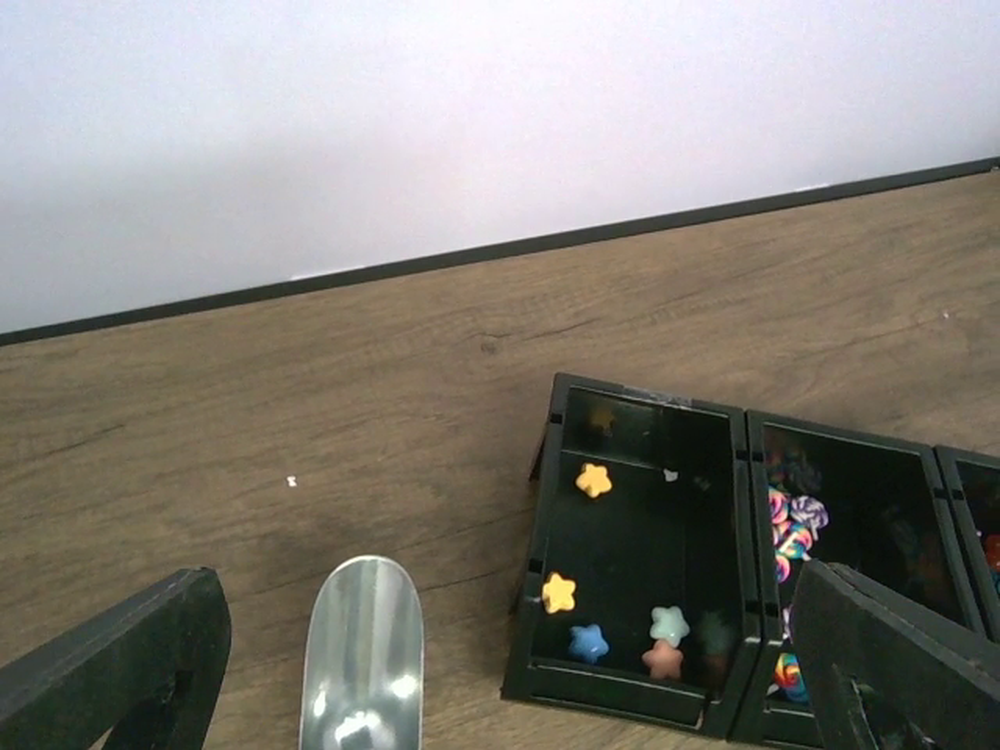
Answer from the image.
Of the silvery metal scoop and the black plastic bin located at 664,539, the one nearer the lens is the silvery metal scoop.
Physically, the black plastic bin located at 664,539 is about 18 cm in length.
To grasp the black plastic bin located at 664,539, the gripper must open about 12 cm.
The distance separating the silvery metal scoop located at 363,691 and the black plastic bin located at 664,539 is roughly 21 cm.
